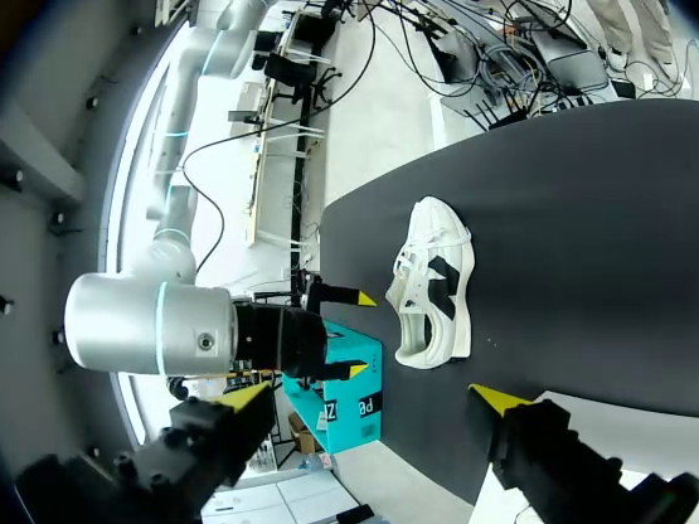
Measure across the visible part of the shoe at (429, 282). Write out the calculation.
Actual span ≈ 12.5 cm
Edges: (392, 282), (468, 284)
Span in the image = √((468 - 392)² + (284 - 282)²) = 76 px
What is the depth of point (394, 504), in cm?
188.8
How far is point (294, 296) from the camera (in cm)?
332.5
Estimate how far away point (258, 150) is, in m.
2.595
